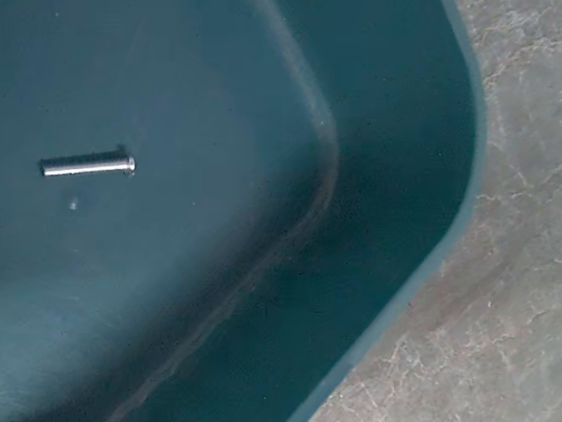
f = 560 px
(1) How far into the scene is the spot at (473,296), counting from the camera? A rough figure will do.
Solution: 12 in.
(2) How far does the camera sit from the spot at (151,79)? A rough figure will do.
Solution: 8 in.
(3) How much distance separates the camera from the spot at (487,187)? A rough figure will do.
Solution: 13 in.
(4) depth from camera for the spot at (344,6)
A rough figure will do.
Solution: 9 in.
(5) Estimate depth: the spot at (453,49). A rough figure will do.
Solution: 8 in.
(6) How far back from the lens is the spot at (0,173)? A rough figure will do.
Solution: 7 in.
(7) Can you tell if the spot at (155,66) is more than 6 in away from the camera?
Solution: Yes.
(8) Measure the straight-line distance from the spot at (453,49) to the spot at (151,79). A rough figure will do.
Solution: 4 in.
